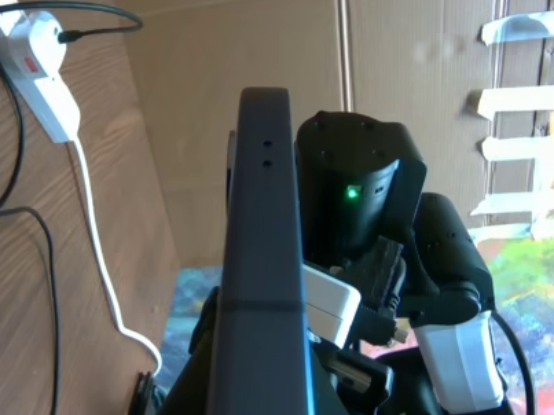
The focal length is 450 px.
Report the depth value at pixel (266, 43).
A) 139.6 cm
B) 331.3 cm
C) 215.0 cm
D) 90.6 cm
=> D
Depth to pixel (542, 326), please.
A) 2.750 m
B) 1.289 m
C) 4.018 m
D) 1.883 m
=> B
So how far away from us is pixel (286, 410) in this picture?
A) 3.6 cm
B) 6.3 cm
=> B
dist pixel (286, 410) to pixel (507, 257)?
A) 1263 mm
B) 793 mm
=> A
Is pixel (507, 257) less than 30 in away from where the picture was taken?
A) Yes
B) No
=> B
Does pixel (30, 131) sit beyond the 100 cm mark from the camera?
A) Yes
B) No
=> B
